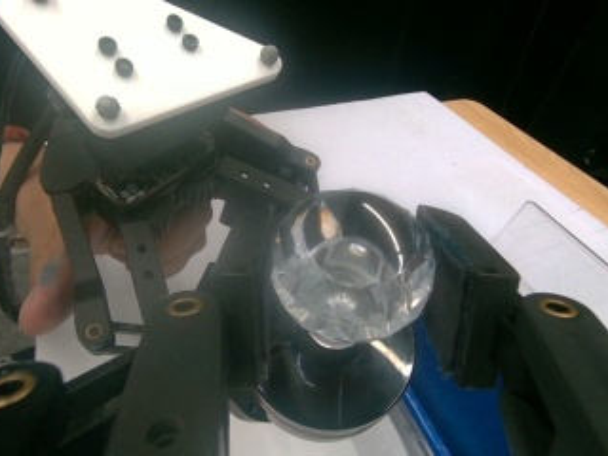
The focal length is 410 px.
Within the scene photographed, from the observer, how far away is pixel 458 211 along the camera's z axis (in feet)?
1.316

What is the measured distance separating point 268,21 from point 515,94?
864 mm

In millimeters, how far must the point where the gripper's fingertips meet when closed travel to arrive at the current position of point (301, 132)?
395

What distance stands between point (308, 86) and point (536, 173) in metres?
0.853

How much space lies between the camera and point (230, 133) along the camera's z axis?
0.580ft

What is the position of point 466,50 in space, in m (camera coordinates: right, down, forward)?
(0.545, -0.595, 1.365)

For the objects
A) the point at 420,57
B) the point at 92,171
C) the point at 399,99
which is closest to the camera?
the point at 92,171

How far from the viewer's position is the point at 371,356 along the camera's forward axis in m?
0.102

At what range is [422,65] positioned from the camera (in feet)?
4.467

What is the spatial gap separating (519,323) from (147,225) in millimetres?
125

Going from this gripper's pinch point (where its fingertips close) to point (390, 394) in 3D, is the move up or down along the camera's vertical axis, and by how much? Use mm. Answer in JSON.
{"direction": "down", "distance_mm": 33}

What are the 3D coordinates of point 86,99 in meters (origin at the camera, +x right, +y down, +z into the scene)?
(-0.058, -0.034, 0.111)

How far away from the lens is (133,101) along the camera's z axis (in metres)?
0.115

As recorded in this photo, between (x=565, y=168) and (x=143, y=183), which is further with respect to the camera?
(x=565, y=168)

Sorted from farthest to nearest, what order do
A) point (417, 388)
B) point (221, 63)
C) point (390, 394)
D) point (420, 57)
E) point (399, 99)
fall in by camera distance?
point (420, 57), point (399, 99), point (417, 388), point (221, 63), point (390, 394)

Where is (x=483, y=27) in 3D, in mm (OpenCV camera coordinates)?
(573, -640, 1298)

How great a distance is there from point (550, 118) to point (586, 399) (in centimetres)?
159.3

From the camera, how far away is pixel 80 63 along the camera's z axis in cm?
11.3

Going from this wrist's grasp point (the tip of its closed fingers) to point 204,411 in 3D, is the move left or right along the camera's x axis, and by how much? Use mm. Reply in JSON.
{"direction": "left", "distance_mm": 23}

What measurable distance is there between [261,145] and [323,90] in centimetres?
114.6

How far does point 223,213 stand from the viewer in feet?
0.632

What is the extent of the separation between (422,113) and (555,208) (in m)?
0.212

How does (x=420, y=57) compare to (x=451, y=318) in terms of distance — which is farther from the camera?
(x=420, y=57)

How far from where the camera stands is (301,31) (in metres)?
1.105

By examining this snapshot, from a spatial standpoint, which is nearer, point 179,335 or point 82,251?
point 179,335

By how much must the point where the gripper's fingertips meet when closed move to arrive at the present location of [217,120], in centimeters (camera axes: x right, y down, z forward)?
(-4.5, -4.9, 5.0)

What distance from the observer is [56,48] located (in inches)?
4.38
